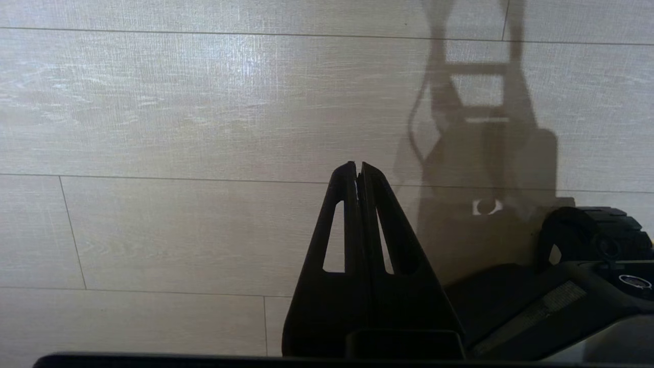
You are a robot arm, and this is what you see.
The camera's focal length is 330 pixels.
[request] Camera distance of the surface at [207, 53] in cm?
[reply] 42.7 centimeters
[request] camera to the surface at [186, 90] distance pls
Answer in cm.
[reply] 44.2 centimeters
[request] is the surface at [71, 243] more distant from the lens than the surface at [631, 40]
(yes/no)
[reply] Yes
